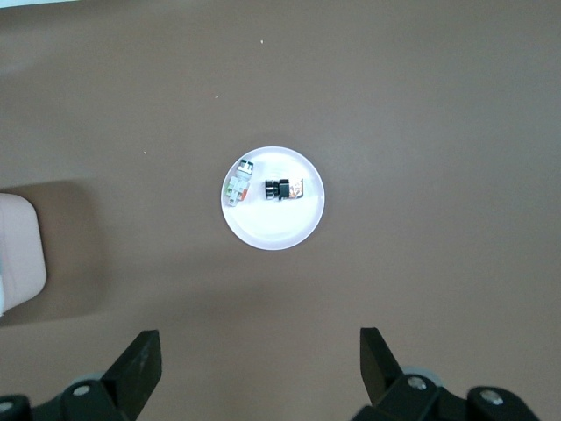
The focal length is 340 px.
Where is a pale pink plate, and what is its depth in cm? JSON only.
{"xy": [273, 231], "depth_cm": 62.4}
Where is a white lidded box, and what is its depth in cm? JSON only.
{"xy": [17, 254], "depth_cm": 55.2}
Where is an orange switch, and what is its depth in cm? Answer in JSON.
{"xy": [282, 189], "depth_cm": 59.8}
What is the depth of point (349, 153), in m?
0.617
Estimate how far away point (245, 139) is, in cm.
62.0
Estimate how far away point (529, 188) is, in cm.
61.2
